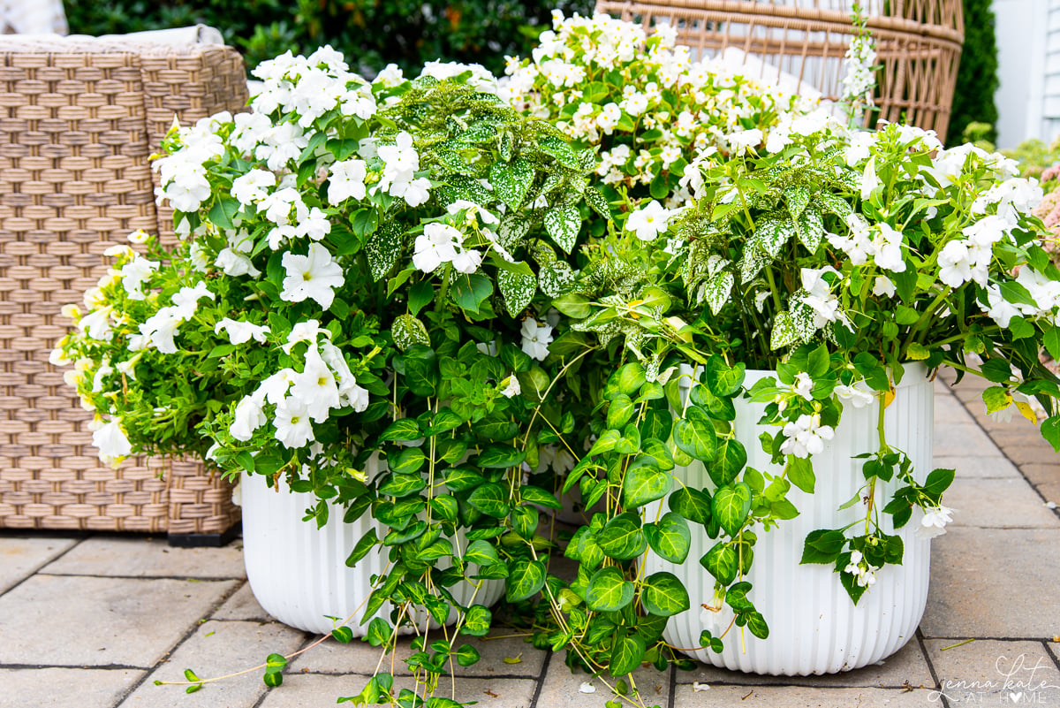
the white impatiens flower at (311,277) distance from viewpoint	5 feet.
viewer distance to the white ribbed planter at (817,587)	5 feet.
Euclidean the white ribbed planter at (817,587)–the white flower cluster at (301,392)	2 feet.
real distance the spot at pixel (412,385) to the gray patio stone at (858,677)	2 feet.
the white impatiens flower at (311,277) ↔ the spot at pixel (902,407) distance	2 feet.
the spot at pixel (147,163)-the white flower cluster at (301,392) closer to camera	The white flower cluster at (301,392).
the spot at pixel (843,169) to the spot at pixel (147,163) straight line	3 feet.
